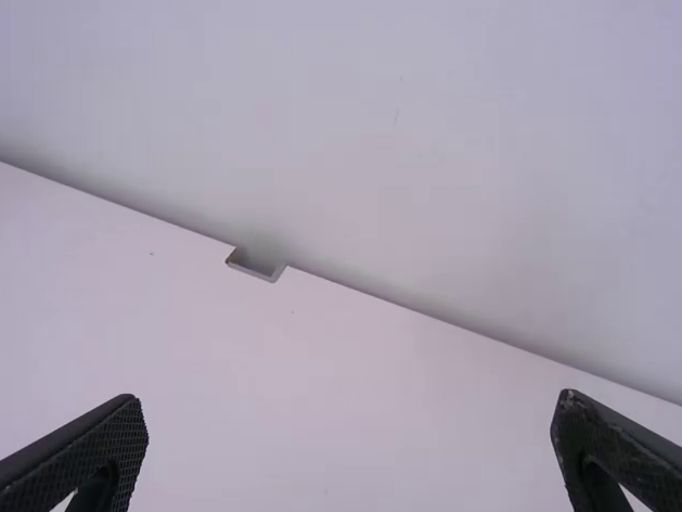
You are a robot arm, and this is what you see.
**Report the depth value at pixel [506, 499].**
about 34 cm

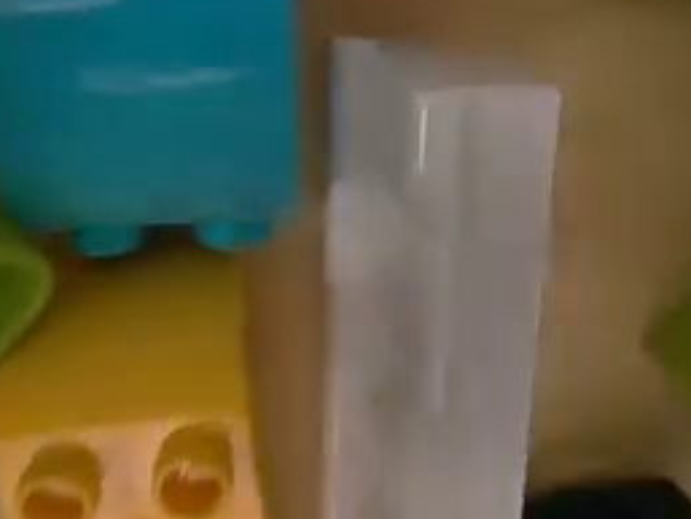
**Report the depth value at pixel [243, 385].**
about 12 cm

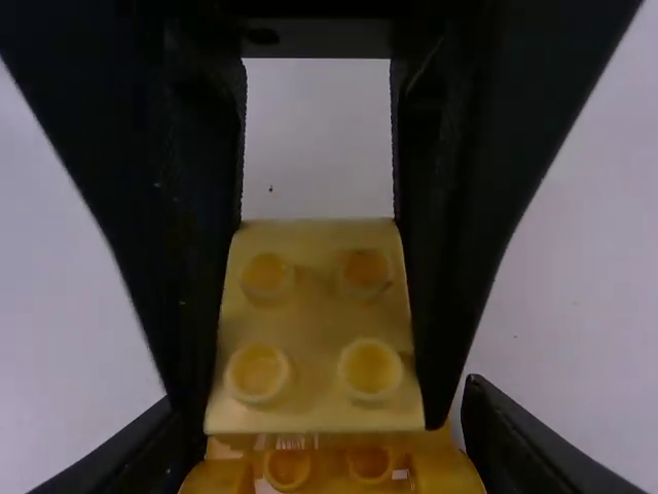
**Report the depth value at pixel [35, 394].**
about 11 cm

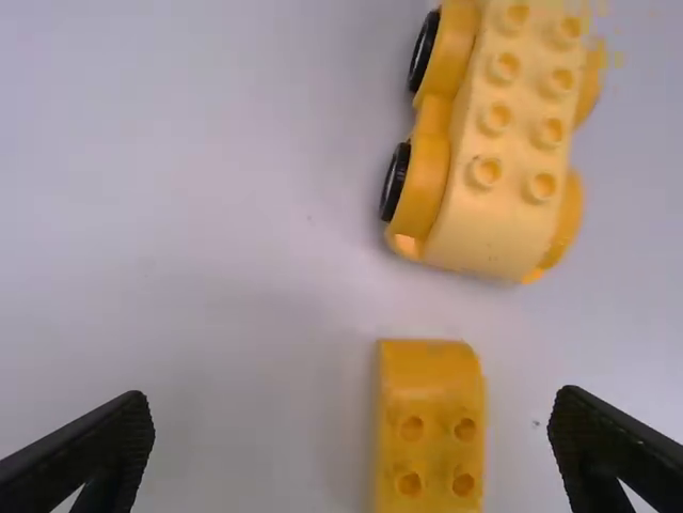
**Report the depth value at pixel [251, 340].**
about 14 cm

